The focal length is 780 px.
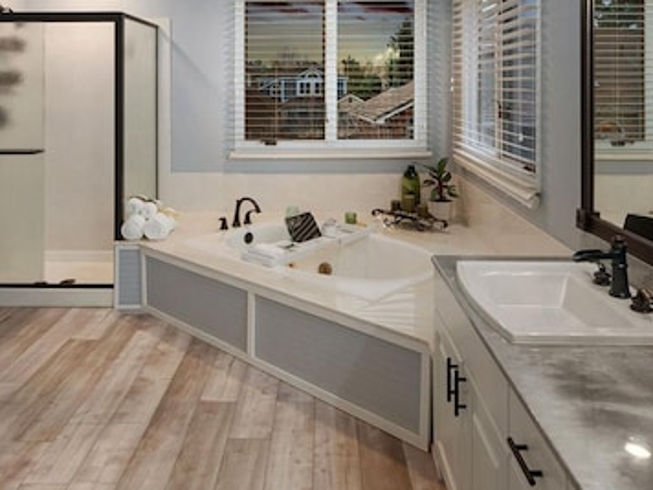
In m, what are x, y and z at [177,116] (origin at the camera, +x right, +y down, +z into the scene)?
(-1.11, -0.97, 6.05)

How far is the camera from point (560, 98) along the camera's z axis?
10.3ft

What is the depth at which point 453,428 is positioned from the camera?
247 cm

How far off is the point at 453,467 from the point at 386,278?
2.45 m

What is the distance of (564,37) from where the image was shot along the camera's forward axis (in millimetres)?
3074

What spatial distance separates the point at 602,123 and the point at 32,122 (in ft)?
13.2

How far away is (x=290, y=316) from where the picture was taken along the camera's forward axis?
12.8 feet

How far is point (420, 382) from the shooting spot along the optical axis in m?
3.07

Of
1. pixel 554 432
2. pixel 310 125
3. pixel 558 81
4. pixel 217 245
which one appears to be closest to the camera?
pixel 554 432

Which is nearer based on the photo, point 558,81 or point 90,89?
point 558,81

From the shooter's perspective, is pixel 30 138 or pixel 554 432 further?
pixel 30 138

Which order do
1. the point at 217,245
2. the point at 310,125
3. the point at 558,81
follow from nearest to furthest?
the point at 558,81 < the point at 217,245 < the point at 310,125

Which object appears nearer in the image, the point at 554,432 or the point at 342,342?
the point at 554,432

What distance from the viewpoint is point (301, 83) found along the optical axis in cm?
592

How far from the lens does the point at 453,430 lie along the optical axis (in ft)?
8.11

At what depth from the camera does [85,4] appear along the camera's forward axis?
19.7 feet

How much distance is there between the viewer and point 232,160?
19.8ft

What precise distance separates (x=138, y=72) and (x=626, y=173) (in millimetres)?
4017

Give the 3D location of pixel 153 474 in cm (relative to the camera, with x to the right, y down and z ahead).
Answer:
(-63, 85, 301)

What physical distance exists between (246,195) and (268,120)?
1.95ft

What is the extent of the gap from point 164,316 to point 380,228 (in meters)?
1.52

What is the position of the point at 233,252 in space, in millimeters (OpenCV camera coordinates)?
(-556, 43, 4887)

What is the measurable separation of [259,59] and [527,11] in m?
2.79
